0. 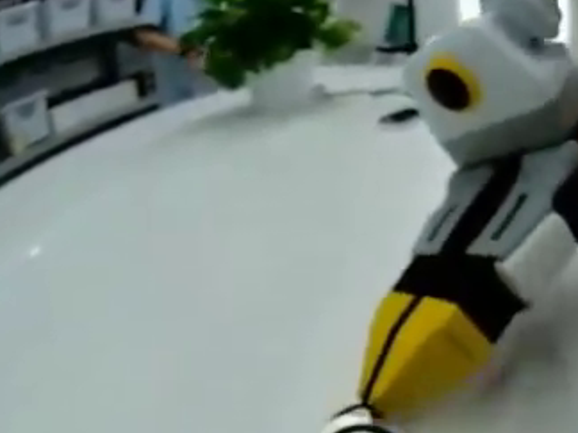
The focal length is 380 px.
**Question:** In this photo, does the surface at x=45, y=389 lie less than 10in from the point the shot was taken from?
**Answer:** yes

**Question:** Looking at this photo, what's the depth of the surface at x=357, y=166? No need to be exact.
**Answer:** ~16in

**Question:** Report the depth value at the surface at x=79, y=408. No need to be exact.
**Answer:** ~6in

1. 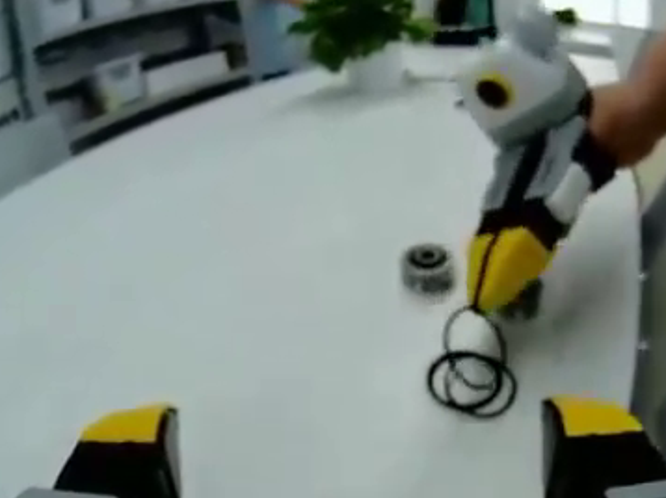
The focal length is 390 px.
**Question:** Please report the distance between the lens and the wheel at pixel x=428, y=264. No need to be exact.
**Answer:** ~11in

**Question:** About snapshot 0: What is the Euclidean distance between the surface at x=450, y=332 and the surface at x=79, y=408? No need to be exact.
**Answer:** ~7in

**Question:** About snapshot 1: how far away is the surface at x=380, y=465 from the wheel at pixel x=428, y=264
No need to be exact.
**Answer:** ~6in

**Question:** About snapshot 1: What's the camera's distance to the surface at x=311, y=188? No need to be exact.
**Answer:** ~19in

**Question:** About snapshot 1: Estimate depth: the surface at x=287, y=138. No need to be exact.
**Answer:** ~27in

